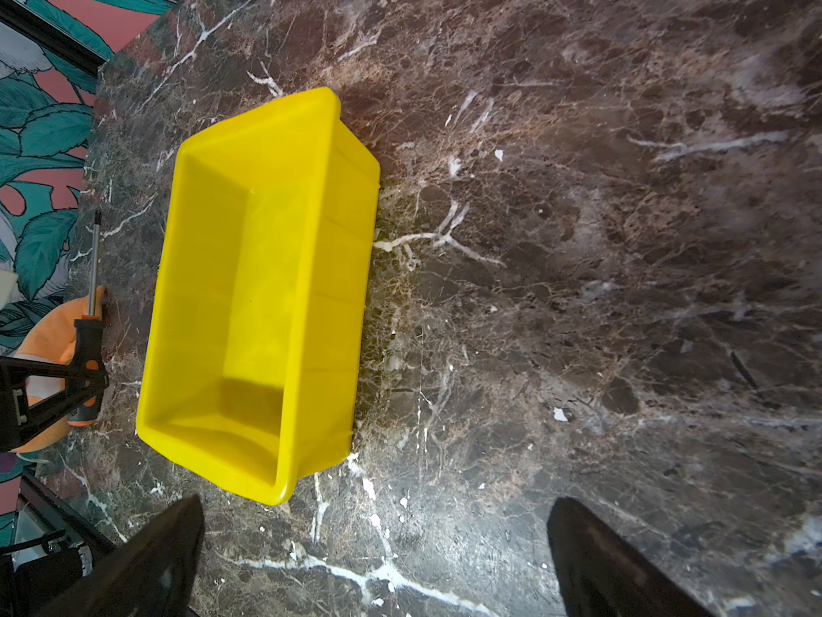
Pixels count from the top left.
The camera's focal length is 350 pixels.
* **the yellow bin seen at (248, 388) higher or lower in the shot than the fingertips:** higher
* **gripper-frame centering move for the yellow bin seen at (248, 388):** 4.4 in to the left / 4.4 in down
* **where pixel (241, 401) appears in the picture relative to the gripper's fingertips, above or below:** above
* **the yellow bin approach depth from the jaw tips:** 7.7 in
